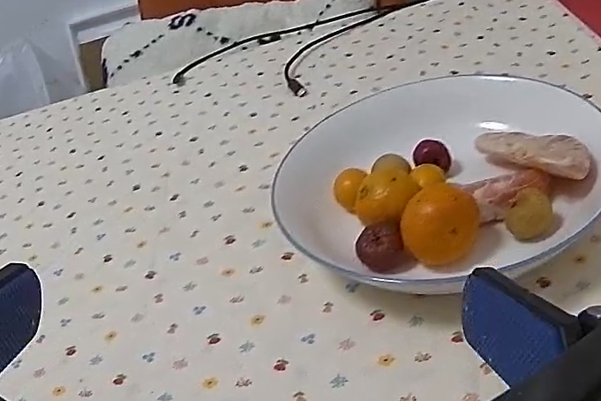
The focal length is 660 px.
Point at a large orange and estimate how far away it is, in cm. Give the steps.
Position in the image: (441, 216)
Edge pixels: (412, 253), (471, 195)
Span in the image = √((471 − 412)² + (253 − 195)²) = 83 px
Actual span ≈ 4.2 cm
Depth = focal length × actual span ÷ span in the image = 660 × 4.2 ÷ 83 = 33.4 cm
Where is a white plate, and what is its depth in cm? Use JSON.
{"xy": [456, 109], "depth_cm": 43.3}
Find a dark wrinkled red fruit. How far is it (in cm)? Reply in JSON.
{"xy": [383, 253], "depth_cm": 33.3}
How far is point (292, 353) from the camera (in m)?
0.317
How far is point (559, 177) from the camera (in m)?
0.352
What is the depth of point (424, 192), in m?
0.329
